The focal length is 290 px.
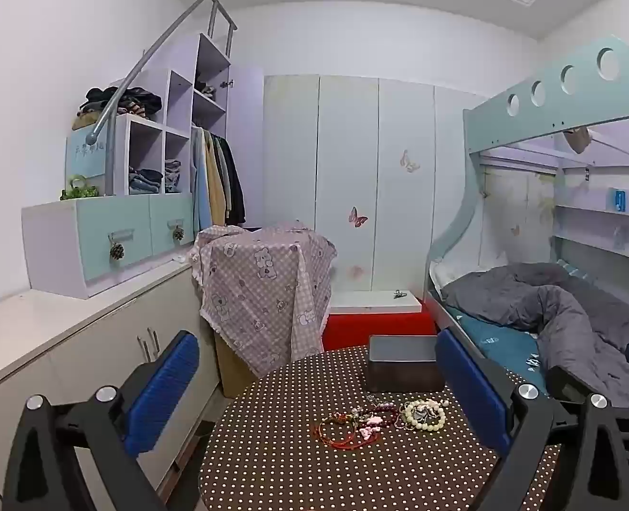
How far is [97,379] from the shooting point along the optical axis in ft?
1.826

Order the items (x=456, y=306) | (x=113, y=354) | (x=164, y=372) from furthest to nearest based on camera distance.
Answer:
(x=456, y=306), (x=113, y=354), (x=164, y=372)

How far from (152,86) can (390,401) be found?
1401 millimetres

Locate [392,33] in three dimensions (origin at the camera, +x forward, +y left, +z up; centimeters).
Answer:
(160.9, -55.1, 158.4)

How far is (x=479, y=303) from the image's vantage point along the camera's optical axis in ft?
4.518

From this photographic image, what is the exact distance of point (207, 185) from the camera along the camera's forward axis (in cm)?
135.5

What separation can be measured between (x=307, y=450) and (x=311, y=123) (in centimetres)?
183.1

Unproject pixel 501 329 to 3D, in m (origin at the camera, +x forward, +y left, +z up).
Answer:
(1.177, -0.897, -0.360)

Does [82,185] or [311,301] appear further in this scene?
[311,301]

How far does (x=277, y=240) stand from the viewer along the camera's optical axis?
131.0 centimetres

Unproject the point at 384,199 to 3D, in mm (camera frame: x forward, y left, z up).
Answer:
(1861, -455, 363)

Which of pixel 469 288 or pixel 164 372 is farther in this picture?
pixel 469 288

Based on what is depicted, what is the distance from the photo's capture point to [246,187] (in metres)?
1.797

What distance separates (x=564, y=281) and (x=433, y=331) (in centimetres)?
88.6

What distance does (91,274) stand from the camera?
2.247ft

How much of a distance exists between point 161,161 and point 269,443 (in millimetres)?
1122

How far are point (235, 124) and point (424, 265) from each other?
5.133ft

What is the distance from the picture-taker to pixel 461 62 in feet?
5.296

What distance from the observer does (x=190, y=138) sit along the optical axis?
4.212ft

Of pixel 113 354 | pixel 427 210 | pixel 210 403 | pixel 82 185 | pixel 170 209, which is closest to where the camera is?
pixel 113 354

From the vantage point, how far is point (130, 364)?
2.335ft

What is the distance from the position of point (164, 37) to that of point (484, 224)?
7.240ft
